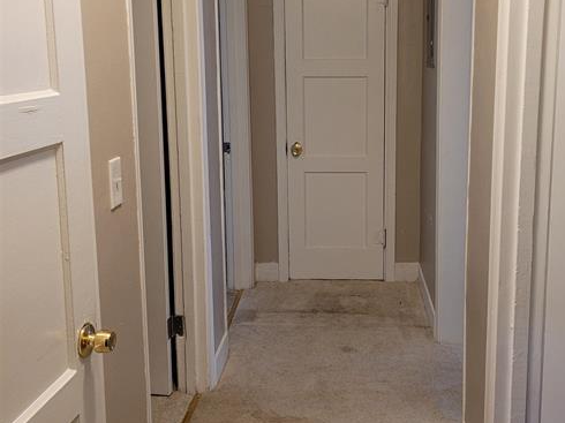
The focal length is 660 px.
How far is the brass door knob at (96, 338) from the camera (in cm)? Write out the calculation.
Edge pixels: (76, 341), (116, 341)
True size ≈ 8.8 cm
Apparent size = 116 − 76 = 40 px
Distance from the camera = focal length × true size ÷ apparent size = 660 × 8.8 ÷ 40 = 145.2 cm
